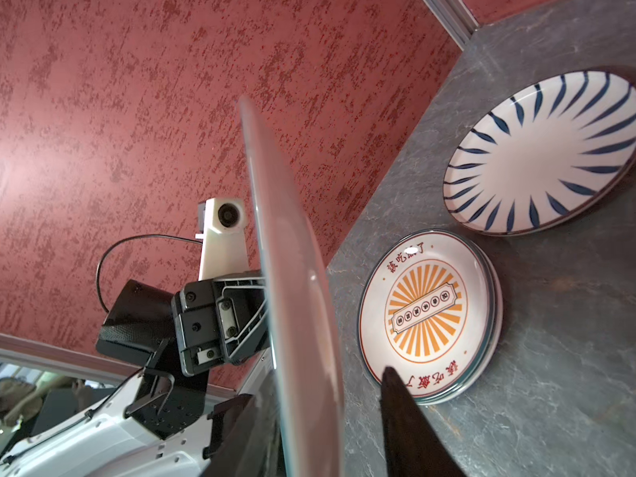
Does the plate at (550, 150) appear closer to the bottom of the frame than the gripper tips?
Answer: no
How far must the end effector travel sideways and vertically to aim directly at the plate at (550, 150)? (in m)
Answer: right by 0.257 m; up by 0.028 m
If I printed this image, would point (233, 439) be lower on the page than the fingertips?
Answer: yes
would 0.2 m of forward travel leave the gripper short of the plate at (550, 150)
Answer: yes
